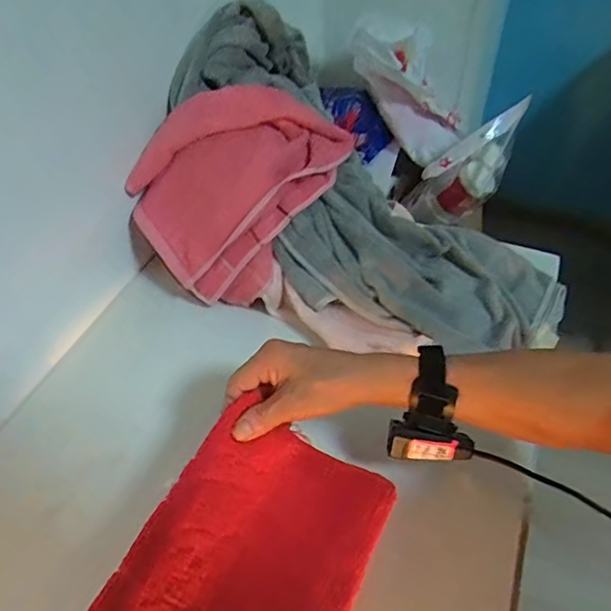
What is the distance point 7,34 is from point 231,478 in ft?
2.23

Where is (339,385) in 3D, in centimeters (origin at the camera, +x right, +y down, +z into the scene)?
(2.7, 6.4, 44.0)

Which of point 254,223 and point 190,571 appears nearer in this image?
point 190,571

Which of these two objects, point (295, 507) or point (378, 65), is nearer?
point (295, 507)

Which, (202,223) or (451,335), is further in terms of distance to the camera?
(202,223)

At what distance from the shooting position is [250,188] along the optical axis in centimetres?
64.5

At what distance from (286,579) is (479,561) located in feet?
0.67

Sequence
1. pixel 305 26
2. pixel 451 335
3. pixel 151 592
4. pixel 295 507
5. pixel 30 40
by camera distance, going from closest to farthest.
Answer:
pixel 151 592 < pixel 295 507 < pixel 451 335 < pixel 30 40 < pixel 305 26

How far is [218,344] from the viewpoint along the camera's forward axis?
0.64 meters

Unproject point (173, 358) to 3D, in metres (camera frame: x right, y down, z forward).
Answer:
(-0.149, 0.060, 0.626)

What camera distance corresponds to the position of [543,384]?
1.347 feet

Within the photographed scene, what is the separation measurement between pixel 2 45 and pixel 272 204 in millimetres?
468

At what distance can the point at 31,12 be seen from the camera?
74.1cm

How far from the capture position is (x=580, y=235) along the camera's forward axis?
117.1 centimetres

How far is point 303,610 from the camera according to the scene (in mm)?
405

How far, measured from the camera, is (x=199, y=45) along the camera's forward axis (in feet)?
2.17

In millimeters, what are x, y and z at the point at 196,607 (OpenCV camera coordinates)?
(-79, 219, 401)

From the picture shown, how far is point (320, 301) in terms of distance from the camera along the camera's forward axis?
62.0 cm

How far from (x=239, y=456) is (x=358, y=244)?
0.916 ft

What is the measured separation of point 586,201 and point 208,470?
0.99m

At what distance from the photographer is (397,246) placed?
626 mm

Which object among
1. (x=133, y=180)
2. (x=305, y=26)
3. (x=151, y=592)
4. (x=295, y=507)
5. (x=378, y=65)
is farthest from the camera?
(x=305, y=26)

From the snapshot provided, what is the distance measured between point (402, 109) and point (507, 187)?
31.3cm
